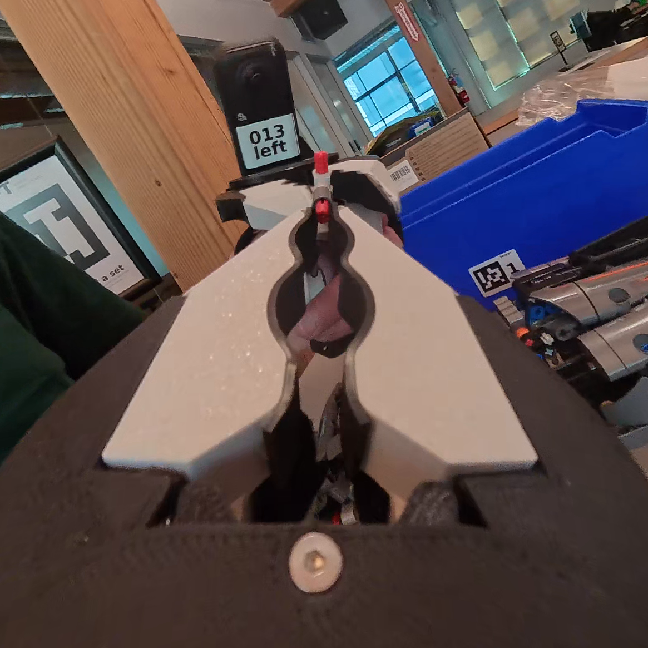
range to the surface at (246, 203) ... 20.5 centimeters
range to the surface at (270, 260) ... 10.4 centimeters
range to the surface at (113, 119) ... 67.7 centimeters
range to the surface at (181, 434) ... 7.1 centimeters
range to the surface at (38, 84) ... 298.0 centimeters
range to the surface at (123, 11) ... 64.2 centimeters
